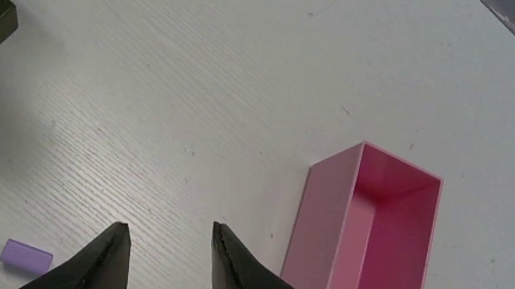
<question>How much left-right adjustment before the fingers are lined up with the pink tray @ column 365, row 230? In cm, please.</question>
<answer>right 15.7</answer>
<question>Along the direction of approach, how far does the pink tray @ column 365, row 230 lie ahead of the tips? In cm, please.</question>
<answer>13.7</answer>
